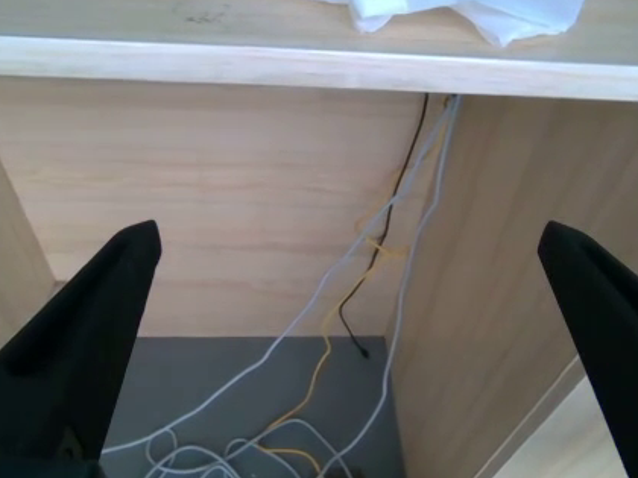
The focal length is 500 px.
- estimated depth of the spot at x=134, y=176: 85.9 centimeters.
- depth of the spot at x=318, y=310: 113.7 centimeters.
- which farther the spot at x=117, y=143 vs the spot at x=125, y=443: The spot at x=125, y=443.
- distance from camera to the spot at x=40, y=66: 24.2 centimeters.
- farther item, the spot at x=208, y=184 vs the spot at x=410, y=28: The spot at x=208, y=184.
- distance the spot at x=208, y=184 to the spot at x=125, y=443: 58.4 centimeters.
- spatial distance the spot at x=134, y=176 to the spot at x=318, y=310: 50.0 centimeters.
